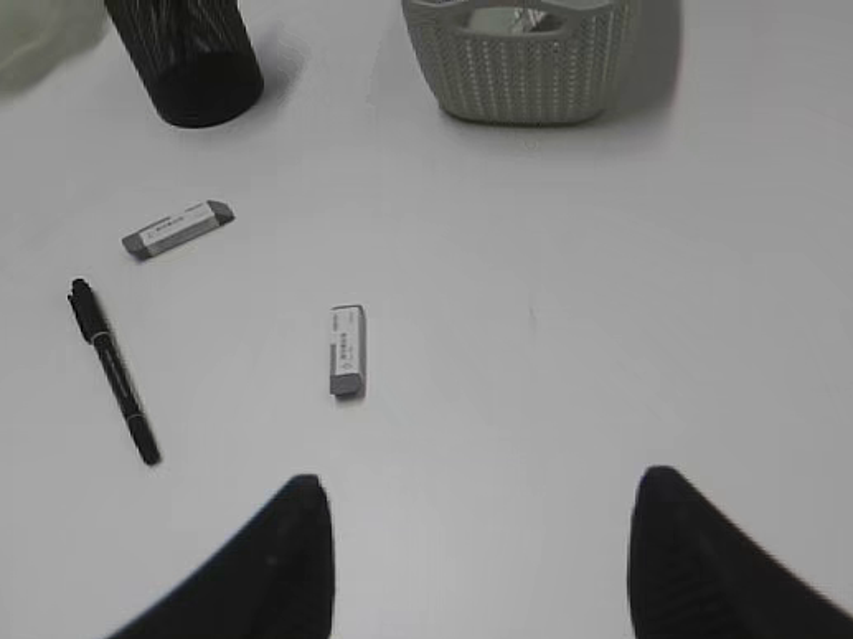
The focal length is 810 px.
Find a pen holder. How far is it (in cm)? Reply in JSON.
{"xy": [187, 56], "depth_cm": 52.2}
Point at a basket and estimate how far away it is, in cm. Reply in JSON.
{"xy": [532, 68], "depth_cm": 47.7}
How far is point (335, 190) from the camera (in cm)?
50.5
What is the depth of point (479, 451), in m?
0.390
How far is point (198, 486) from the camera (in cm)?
39.2
